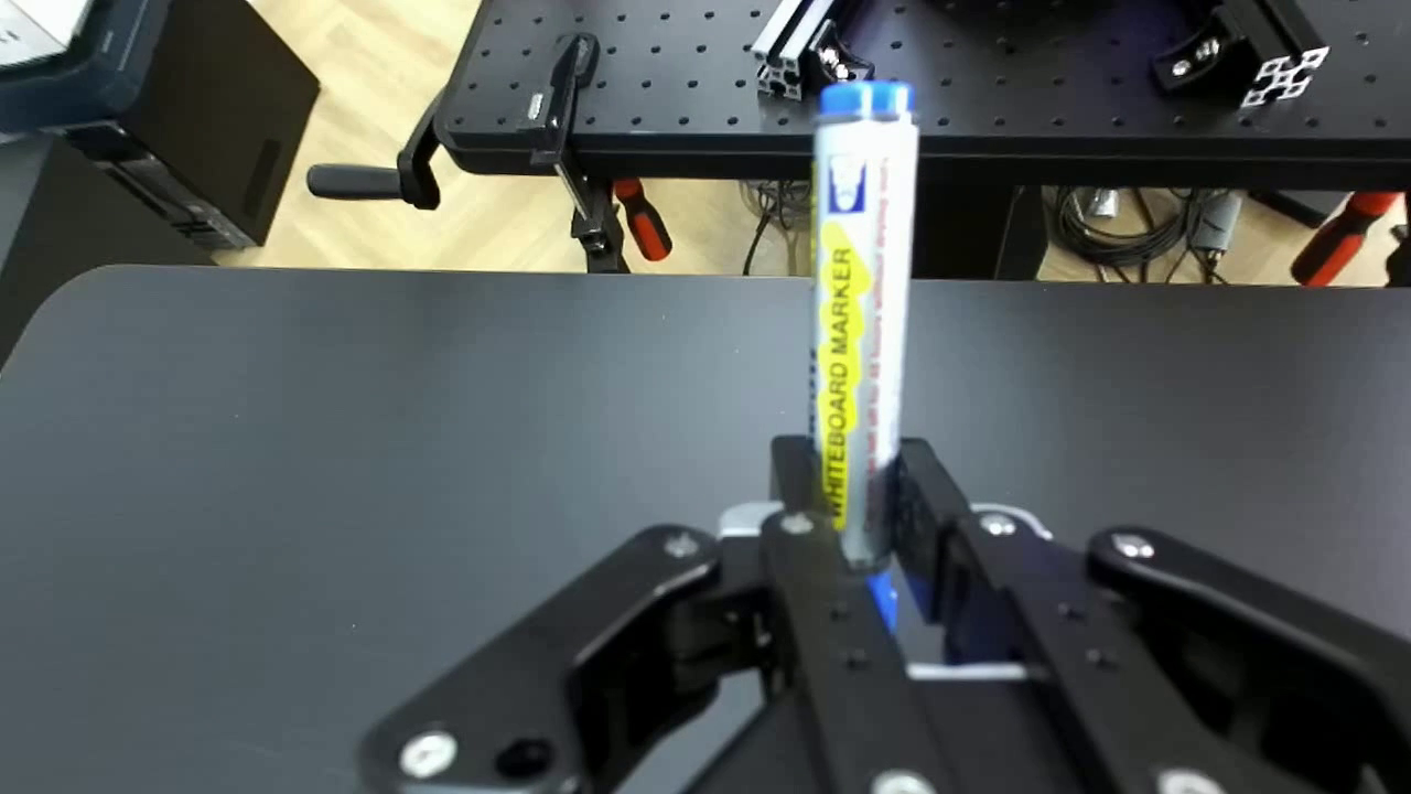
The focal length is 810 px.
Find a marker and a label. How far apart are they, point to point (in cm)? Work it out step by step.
Marker: at (876, 321), depth ≈ 14.8 cm
Label: at (840, 376), depth ≈ 15.3 cm
Difference in the image plane ≈ 1.2 cm
Depth difference = 15.3 − 14.8 = 0.5 cm
Straight-line distance = √(difference in the image plane² + depth difference²) = √(1.2² + 0.5²) = 1.3 cm
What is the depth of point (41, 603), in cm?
48.3
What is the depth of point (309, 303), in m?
0.542
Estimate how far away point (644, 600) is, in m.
0.107
